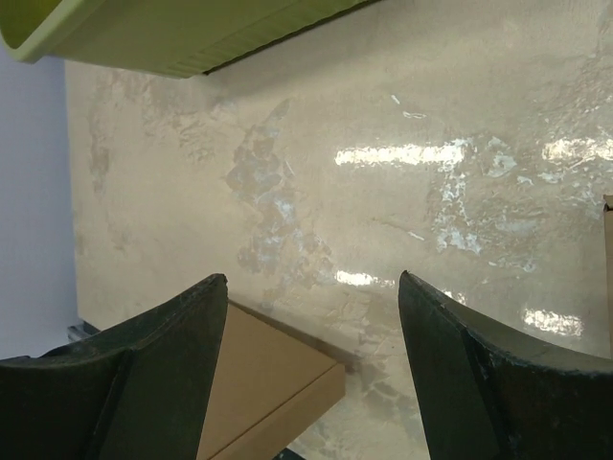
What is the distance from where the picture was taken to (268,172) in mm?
358

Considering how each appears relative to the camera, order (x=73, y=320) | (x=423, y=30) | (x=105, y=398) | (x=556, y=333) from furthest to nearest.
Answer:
(x=73, y=320), (x=423, y=30), (x=556, y=333), (x=105, y=398)

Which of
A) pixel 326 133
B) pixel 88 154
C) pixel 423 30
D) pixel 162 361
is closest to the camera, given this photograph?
pixel 162 361

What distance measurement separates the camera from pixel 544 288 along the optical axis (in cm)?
21.8

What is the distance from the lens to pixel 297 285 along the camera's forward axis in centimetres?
34.7

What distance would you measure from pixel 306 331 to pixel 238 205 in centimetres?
14.7

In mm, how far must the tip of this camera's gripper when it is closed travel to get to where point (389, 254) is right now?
145

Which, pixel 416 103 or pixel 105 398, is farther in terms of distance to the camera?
pixel 416 103

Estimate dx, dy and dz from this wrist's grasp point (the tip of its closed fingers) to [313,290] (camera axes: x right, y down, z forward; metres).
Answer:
(0.001, 0.031, 0.185)

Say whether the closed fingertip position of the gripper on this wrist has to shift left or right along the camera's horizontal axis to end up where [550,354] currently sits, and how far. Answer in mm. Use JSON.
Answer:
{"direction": "right", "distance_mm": 46}

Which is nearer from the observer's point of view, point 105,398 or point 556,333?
point 105,398

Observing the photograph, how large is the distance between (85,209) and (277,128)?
498mm

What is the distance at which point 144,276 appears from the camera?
542 millimetres

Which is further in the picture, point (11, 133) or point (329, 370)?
point (11, 133)

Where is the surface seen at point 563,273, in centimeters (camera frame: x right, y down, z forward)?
(14.2, 2.1, 21.2)

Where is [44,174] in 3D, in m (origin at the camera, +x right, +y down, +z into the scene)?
(-0.506, -0.114, 0.699)

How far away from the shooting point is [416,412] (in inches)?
11.00

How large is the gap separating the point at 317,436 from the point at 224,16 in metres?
0.355

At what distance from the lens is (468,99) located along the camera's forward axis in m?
0.237

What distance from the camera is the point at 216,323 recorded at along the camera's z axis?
133 mm

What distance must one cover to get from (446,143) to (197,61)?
23.6cm

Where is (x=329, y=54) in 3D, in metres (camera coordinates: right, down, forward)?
(0.013, -0.146, 0.302)

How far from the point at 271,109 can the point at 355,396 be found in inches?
10.41

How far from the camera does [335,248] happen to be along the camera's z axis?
0.315 metres

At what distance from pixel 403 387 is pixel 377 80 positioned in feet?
0.755

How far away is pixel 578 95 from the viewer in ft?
0.658

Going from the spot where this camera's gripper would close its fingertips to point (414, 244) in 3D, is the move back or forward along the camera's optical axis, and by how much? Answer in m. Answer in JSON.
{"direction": "forward", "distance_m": 0.120}
